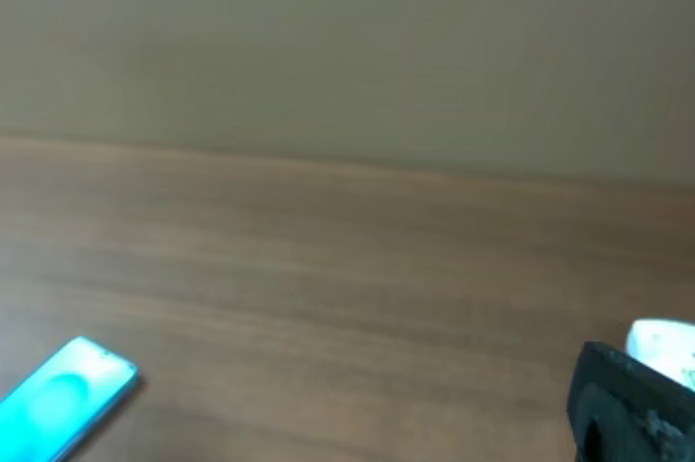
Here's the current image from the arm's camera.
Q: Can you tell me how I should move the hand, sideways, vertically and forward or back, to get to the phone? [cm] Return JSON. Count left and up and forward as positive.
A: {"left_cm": 15.6, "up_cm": -26.1, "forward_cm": 21.0}
